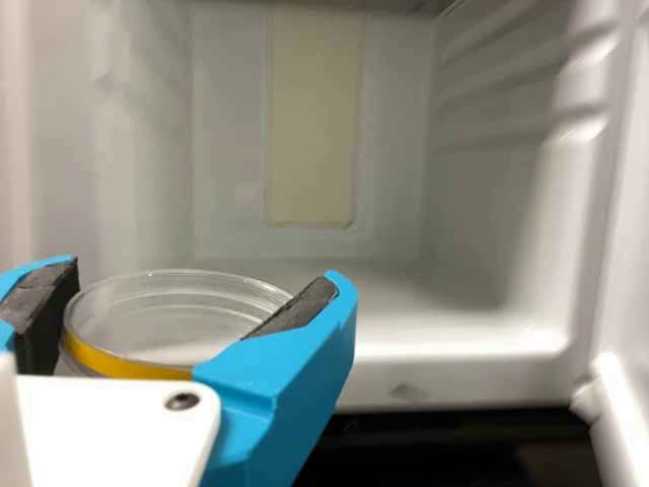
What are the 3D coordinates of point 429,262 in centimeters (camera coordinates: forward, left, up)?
(47.6, -11.0, -2.1)

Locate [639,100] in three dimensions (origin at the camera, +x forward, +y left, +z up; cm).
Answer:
(23.2, -16.0, 7.2)

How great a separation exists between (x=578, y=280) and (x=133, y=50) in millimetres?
305

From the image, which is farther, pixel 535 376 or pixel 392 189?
pixel 392 189

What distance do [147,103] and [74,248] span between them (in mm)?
138

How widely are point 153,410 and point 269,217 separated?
43.2 cm

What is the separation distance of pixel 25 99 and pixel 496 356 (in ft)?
0.912

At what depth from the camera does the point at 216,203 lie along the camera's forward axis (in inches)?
19.22

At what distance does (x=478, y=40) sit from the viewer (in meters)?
0.385

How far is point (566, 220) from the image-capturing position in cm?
27.1

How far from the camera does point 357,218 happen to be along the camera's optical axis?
1.621ft

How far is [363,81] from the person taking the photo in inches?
18.46

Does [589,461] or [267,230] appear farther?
[267,230]

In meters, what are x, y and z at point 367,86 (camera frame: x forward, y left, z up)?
(0.470, -0.045, 0.160)

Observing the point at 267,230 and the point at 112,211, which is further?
the point at 267,230

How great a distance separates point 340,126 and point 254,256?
0.544ft

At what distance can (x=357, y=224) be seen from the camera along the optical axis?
19.49 inches

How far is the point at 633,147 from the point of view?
0.236 m

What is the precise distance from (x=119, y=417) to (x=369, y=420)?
22.3 centimetres

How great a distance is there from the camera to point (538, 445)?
0.265m

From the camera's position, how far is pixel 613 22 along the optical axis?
9.41 inches
